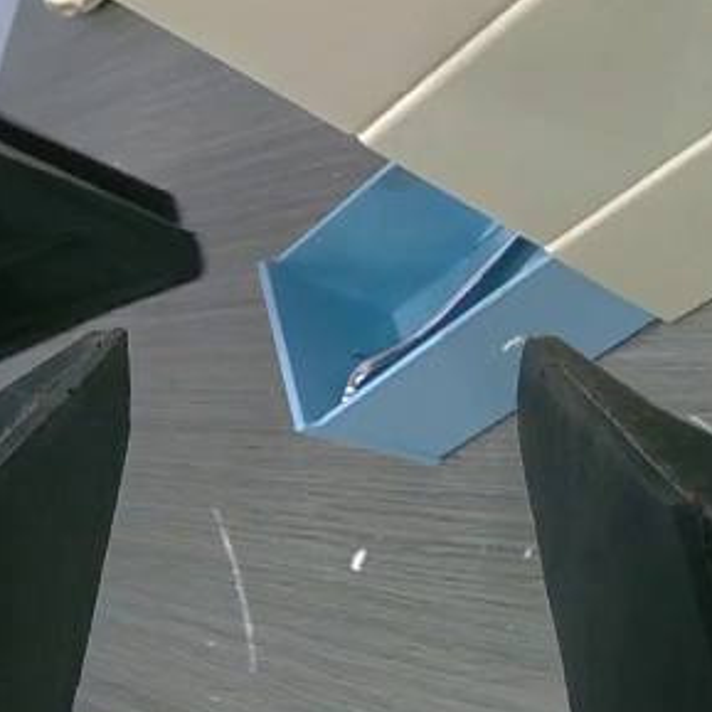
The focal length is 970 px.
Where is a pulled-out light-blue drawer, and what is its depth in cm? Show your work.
Position in the image: (400, 247)
Endpoints: (356, 193), (503, 418)
Size in the image = sqrt((503 - 356)**2 + (418 - 193)**2) = 269 px
Actual size ~ 9.4 cm
Distance = focal length * actual size / size in the image = 970 * 9.4 / 269 = 33.9 cm
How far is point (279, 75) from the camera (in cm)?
19.7
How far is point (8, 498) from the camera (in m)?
0.096
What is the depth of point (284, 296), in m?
0.365
